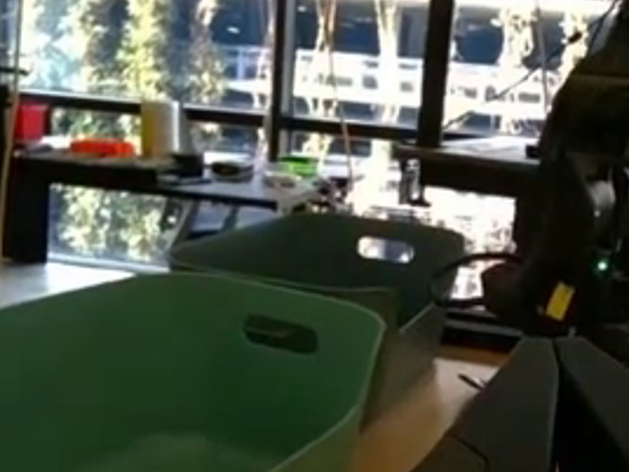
the point at [193, 329] range from camera: 55 cm.
the point at [364, 346] range from camera: 48 cm.
the point at [548, 273] range from camera: 55 cm.
the point at [50, 153] range from camera: 242 cm.
the point at [268, 353] range from camera: 53 cm.
the point at [390, 88] range from camera: 309 cm.
the point at [268, 353] distance from the point at [390, 88]: 267 cm.
